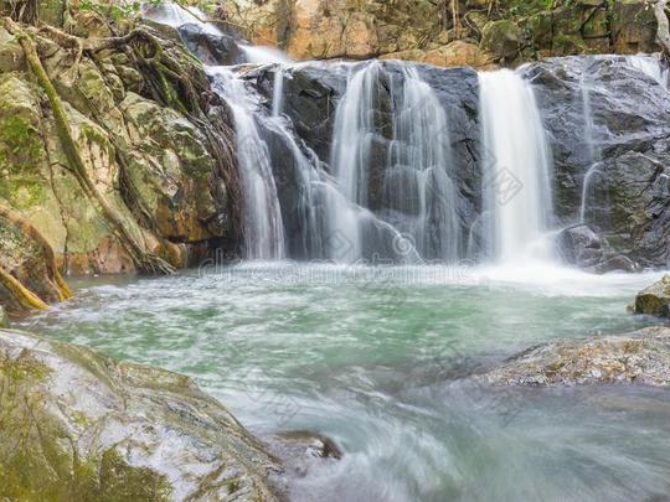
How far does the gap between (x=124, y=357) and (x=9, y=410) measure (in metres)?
2.71

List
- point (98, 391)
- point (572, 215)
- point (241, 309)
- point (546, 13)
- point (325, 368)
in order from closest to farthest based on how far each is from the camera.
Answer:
1. point (98, 391)
2. point (325, 368)
3. point (241, 309)
4. point (572, 215)
5. point (546, 13)

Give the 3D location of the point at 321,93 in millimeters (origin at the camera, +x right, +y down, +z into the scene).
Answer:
(-253, -3078, 11602)

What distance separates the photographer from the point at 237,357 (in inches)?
193

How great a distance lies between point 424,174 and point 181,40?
7336mm

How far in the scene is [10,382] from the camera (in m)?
2.20

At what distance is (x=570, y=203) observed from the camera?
419 inches

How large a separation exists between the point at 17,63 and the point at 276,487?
8621mm

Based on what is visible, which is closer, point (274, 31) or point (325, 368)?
point (325, 368)

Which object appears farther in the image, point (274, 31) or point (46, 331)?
point (274, 31)

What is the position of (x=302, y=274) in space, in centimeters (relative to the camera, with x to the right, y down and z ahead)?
(-52, 37, 943)

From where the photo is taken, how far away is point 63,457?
2055 mm

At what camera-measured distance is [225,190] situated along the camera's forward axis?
993cm

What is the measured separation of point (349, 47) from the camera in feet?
57.4

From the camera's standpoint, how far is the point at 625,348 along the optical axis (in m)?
4.03

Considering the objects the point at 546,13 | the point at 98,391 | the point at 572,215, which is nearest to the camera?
the point at 98,391

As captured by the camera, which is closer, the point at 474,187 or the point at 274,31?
the point at 474,187

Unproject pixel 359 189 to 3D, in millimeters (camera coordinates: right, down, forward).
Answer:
(454, -1161, 11102)

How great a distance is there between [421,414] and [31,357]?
222cm

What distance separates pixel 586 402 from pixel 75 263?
274 inches

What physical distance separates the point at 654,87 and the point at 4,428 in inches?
480

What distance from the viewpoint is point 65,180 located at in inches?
331

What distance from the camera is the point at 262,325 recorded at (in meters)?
6.07
